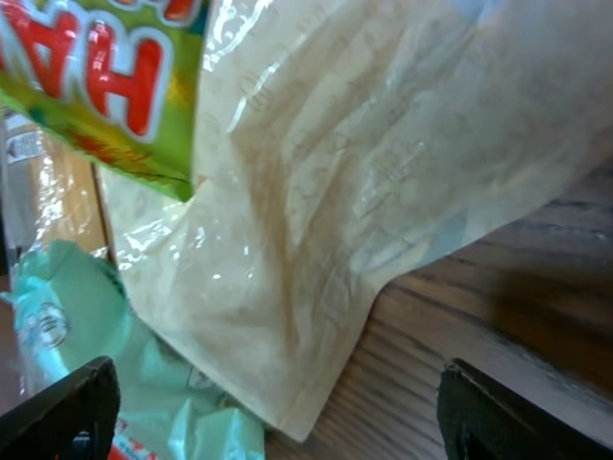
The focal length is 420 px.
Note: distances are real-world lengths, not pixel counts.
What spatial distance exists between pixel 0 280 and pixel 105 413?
0.27 metres

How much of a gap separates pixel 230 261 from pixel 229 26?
4.9 cm

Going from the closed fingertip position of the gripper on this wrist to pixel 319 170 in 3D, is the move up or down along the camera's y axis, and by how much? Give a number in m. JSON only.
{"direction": "up", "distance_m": 0.047}

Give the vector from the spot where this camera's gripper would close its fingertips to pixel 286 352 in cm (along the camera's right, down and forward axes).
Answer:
(0.2, -0.1, 1.9)

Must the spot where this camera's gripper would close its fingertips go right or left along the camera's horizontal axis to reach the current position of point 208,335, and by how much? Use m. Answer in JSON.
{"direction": "left", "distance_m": 0.020}

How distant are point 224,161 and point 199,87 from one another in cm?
1.5

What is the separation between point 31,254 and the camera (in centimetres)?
13.7

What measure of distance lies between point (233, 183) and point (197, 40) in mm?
41

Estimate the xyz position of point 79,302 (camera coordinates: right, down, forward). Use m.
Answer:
(-0.075, 0.024, 0.132)

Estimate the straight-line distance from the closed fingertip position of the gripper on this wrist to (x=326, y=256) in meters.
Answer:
0.03

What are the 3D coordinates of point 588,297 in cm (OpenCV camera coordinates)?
(6.4, 1.5, 9.8)

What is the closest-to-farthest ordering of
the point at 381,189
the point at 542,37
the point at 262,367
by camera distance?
the point at 542,37 < the point at 381,189 < the point at 262,367

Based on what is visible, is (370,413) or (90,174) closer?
(370,413)

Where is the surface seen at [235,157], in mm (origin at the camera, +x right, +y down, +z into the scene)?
(-14, -14, 82)

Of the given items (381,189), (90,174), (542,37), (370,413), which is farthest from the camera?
(90,174)

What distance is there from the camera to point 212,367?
126 millimetres

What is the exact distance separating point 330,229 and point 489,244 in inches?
1.68

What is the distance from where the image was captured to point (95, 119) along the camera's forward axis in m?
0.10

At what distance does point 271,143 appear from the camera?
8.1 cm

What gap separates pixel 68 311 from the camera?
5.04 inches

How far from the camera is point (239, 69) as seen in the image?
76mm

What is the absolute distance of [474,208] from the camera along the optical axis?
0.319ft

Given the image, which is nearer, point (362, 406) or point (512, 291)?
point (512, 291)

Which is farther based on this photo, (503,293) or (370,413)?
(370,413)

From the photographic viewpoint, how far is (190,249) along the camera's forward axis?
0.330ft

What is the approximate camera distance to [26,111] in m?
0.10

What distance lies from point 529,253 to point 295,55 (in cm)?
7.4
